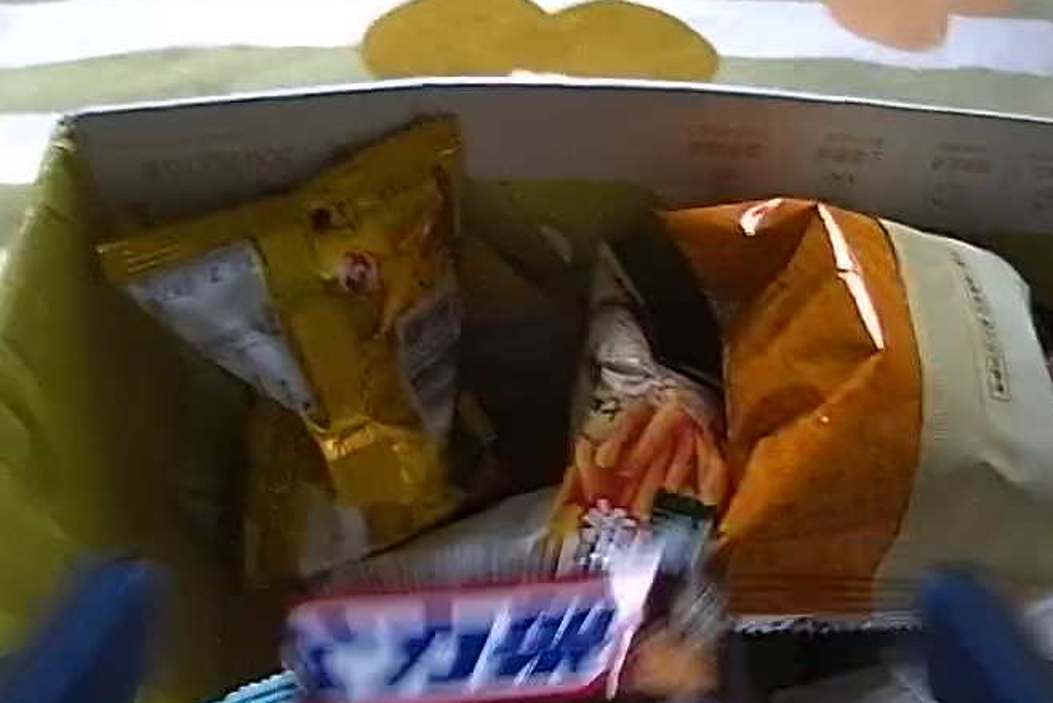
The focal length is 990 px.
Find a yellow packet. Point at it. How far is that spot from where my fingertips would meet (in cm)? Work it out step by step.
Where the fingertips would meet: pixel (535, 556), depth ≈ 13.1 cm
Yellow packet: pixel (319, 293), depth ≈ 22.8 cm
Forward = object depth − fingertip depth = 22.8 − 13.1 = 9.7 cm
Right of the fingertips ≈ -5.1 cm
Down from the fingertips ≈ -3.6 cm
Straight-line distance = √(forward² + right² + down²) = √(9.7² + (-5.1)² + (-3.6)²) = 11.5 cm
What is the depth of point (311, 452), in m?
0.242
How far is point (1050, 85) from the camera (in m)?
0.802
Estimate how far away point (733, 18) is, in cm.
79.3
